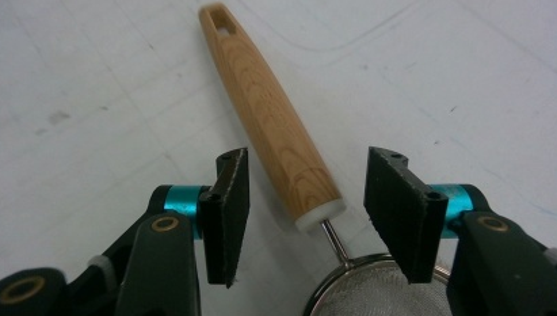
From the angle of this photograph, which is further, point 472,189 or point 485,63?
point 485,63

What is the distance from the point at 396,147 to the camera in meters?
0.13

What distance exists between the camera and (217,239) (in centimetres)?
6.8

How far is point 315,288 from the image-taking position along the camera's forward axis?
0.362 ft

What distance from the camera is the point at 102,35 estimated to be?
15.5 centimetres

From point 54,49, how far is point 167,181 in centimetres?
9.9

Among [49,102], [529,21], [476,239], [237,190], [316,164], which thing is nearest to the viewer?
[476,239]

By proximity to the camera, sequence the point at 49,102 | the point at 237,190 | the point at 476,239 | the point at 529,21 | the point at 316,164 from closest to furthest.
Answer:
the point at 476,239 < the point at 237,190 < the point at 316,164 < the point at 49,102 < the point at 529,21

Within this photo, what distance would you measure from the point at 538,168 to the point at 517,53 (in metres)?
0.07

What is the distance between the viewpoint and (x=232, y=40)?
0.453 feet

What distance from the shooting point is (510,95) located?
14.6 cm

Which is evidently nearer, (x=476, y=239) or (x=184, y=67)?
(x=476, y=239)

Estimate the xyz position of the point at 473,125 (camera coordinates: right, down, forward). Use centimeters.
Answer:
(9.2, -1.5, 13.9)

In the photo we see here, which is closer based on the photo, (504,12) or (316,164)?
(316,164)

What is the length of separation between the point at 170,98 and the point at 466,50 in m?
0.16

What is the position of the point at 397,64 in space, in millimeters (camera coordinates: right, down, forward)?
(61, -48, 152)

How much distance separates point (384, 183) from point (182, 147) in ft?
0.28

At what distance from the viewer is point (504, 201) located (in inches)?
4.92

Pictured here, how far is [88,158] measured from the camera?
128mm

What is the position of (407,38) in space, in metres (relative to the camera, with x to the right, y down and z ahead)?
(0.069, -0.064, 0.159)

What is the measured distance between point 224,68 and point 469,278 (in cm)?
11.9

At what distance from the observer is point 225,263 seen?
0.07 m

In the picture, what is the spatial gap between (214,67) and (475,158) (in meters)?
0.13
